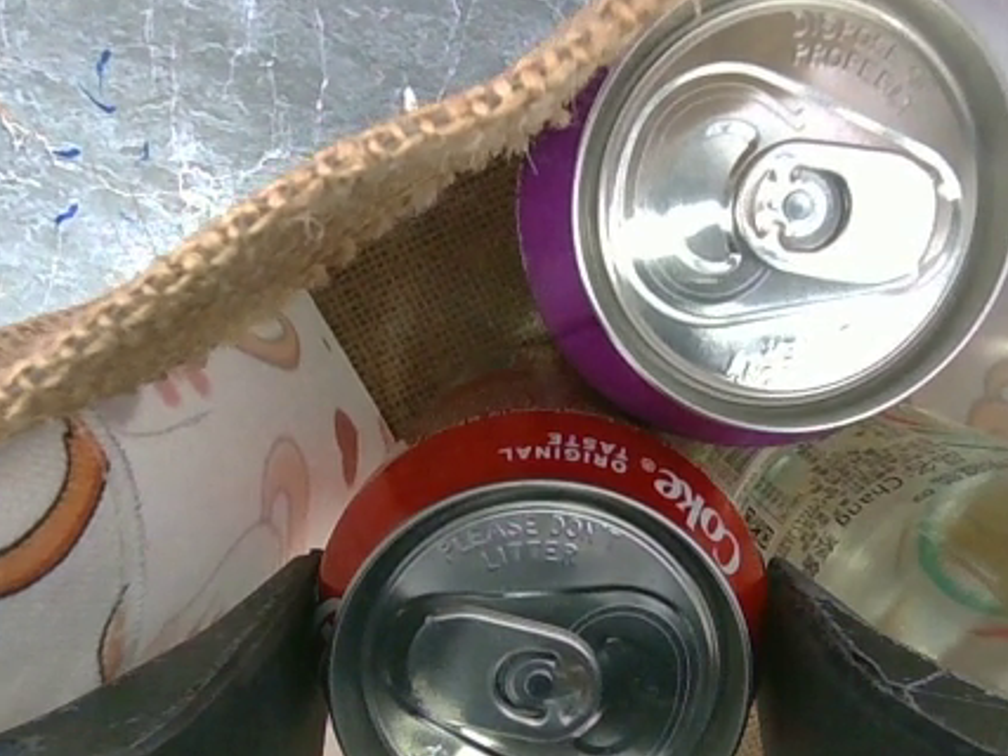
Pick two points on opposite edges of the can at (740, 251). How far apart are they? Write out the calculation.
True size ≈ 5.9 cm
Opposite edges: (598, 389), (969, 32)
Apparent size = √((969 − 598)² + (389 − 32)²) = 515 px
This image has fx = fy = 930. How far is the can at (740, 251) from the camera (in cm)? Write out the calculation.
Distance = focal length × true size ÷ apparent size = 930 × 5.9 ÷ 515 = 10.7 cm
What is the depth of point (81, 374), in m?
0.083
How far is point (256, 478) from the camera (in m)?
0.135
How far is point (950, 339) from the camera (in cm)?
11.2
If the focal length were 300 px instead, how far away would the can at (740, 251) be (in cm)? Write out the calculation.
Distance = focal length × true size ÷ apparent size = 300 × 5.9 ÷ 515 = 3.4 cm
